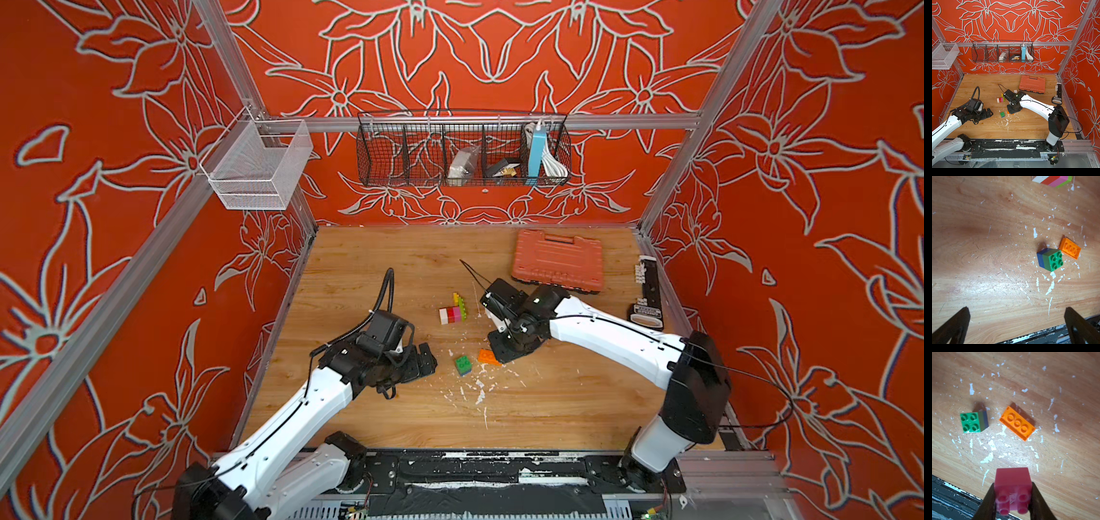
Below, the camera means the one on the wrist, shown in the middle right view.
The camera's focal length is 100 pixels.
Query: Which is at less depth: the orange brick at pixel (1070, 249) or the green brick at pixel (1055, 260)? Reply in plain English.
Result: the green brick
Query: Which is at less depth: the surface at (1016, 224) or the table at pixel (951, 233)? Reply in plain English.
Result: the table at pixel (951, 233)
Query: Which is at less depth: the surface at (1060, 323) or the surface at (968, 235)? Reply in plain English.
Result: the surface at (968, 235)
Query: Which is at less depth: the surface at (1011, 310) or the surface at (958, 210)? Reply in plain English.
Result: the surface at (958, 210)
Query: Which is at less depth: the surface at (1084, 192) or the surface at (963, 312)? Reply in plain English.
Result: the surface at (963, 312)
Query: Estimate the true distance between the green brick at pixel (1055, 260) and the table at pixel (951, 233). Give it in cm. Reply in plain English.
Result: My estimate is 17.5 cm.
